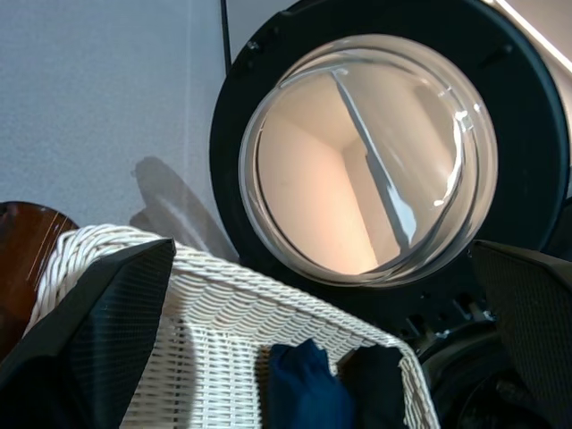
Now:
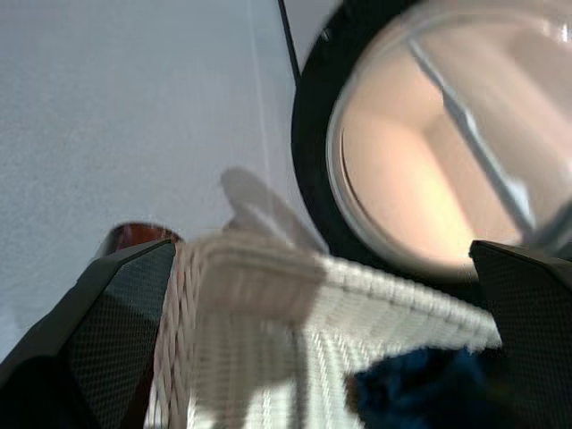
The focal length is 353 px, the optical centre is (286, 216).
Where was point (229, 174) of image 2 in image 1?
[144, 164]
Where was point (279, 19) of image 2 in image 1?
[218, 15]
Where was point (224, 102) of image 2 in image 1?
[149, 88]
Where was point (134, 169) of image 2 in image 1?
[34, 143]
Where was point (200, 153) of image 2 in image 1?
[115, 137]
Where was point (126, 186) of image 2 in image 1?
[22, 160]
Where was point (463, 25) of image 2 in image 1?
[376, 65]
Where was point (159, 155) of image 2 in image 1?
[67, 132]
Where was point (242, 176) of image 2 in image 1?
[159, 168]
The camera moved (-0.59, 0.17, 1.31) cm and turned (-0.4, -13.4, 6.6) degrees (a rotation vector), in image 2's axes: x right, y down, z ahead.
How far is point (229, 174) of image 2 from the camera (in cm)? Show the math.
Match in image 1: (144, 164)
Lens distortion: small
With the camera's turn undone = (144, 164) rotated by (0.4, 13.4, -6.6) degrees = (228, 176)
Parallax in y = 176 − 174 = 2 px, too small to triangulate
Depth by eye ≈ 80.6 cm
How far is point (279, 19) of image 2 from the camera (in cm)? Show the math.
Match in image 1: (218, 15)
Lens distortion: small
With the camera's turn undone = (218, 15) rotated by (0.4, 13.4, -6.6) degrees = (279, 21)
Parallax in y = 21 − 19 = 2 px, too small to triangulate
Depth by eye ≈ 144.1 cm
